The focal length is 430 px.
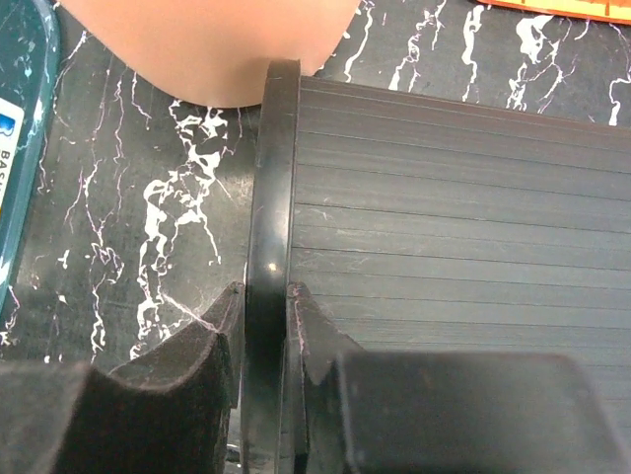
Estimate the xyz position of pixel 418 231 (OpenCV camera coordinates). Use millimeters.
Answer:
(40, -2, 171)

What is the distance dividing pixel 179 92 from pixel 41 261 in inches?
7.52

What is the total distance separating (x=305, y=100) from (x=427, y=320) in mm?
100

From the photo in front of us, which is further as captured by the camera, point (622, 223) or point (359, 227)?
point (622, 223)

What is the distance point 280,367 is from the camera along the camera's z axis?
0.464ft

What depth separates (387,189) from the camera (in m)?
0.172

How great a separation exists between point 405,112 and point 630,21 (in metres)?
0.345

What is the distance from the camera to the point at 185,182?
1.196ft

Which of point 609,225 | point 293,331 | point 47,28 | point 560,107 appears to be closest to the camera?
point 293,331

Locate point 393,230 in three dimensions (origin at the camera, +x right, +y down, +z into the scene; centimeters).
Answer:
(3.0, -0.2, 16.8)

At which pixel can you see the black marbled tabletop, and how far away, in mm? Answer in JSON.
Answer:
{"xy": [145, 217], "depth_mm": 362}

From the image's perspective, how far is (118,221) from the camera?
360mm

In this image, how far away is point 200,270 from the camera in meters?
0.367

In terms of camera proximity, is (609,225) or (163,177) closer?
(609,225)

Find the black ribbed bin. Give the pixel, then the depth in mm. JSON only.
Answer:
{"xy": [500, 227], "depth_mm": 181}

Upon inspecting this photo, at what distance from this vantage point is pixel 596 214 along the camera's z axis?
0.648ft

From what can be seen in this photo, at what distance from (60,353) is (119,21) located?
0.292 meters

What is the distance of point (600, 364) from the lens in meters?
0.186

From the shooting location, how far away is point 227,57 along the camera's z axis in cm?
23.8
